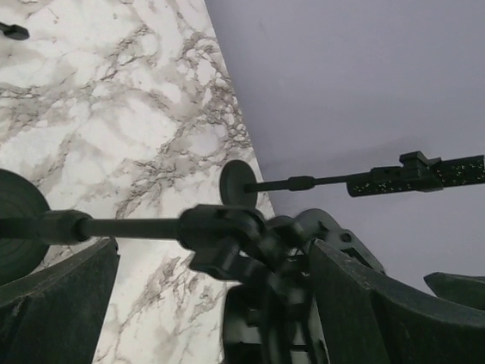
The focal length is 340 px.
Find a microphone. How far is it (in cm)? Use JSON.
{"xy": [420, 174], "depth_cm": 43.8}
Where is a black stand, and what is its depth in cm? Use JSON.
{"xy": [13, 32], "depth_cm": 31.5}
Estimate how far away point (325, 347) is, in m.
0.125
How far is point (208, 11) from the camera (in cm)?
63.2
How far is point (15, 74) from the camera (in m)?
0.329
